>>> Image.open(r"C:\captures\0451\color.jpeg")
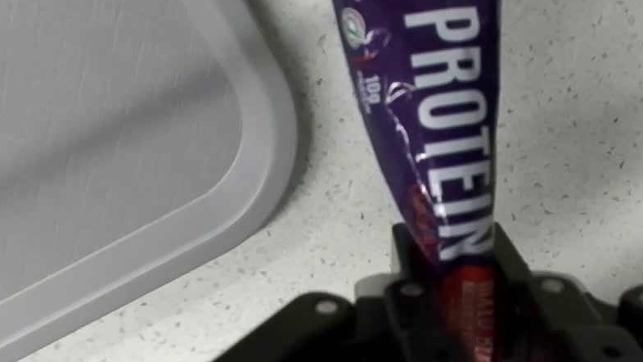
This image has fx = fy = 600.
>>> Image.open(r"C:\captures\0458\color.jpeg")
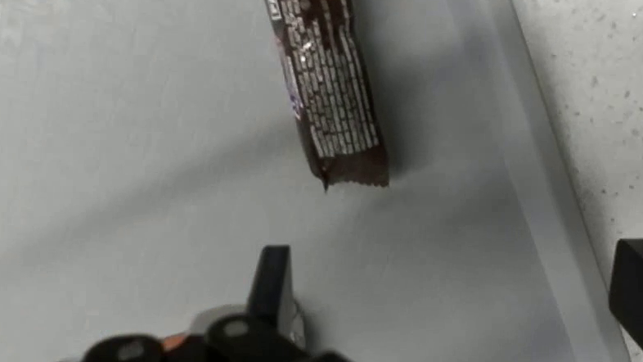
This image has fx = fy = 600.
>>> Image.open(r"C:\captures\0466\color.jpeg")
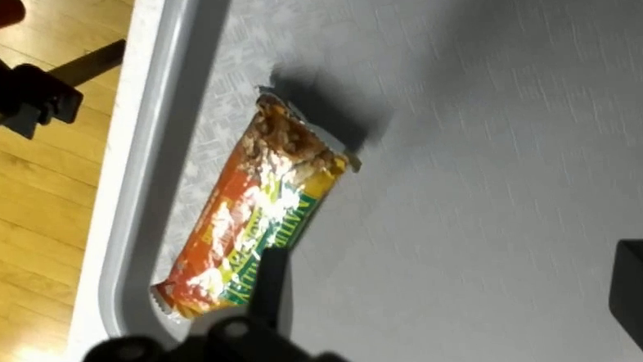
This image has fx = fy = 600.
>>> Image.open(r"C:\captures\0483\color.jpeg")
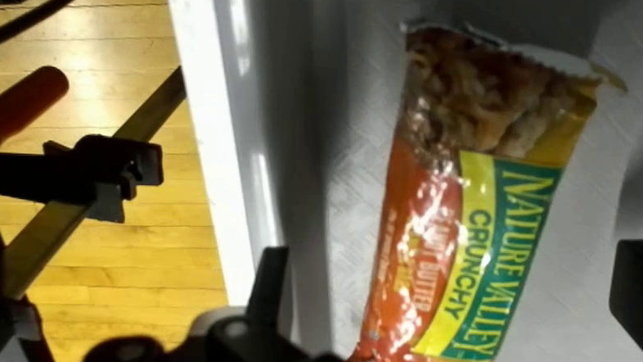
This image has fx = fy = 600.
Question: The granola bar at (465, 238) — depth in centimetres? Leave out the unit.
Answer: 15.0

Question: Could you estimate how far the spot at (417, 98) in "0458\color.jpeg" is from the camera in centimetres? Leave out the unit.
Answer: 25.2

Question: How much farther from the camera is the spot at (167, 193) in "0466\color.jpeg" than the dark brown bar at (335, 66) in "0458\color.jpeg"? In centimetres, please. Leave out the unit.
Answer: 5.7

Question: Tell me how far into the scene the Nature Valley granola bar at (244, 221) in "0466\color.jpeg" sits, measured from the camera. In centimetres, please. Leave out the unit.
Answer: 25.0

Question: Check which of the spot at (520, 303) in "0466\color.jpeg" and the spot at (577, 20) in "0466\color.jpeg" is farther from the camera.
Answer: spot at (520, 303) in "0466\color.jpeg"

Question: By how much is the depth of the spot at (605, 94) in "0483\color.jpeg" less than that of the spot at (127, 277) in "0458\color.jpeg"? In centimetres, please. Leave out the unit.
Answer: 11.7

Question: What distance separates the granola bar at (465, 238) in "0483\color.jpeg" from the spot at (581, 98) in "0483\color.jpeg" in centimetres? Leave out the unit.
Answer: 4.3

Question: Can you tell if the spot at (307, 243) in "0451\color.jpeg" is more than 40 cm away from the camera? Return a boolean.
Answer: false

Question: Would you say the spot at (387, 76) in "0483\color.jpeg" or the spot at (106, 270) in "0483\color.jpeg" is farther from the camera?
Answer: spot at (106, 270) in "0483\color.jpeg"

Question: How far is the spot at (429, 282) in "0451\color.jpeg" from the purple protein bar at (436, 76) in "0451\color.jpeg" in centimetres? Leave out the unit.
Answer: 4.4

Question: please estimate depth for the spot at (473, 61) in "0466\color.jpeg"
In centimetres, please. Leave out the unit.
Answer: 23.3

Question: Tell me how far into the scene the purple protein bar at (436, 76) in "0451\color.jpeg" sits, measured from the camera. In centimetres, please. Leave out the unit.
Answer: 12.5

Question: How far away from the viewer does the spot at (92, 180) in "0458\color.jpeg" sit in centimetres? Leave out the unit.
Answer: 25.6

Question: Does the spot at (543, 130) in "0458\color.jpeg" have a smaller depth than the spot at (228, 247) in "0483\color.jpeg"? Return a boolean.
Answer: false

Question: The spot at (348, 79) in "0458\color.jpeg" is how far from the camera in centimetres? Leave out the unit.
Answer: 22.1

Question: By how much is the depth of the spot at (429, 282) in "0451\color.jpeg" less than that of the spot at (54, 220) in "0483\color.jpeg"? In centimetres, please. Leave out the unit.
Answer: 13.5

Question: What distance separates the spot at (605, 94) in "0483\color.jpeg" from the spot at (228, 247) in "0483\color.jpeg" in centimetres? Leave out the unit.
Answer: 12.0

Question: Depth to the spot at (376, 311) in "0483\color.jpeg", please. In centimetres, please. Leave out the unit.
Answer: 17.2

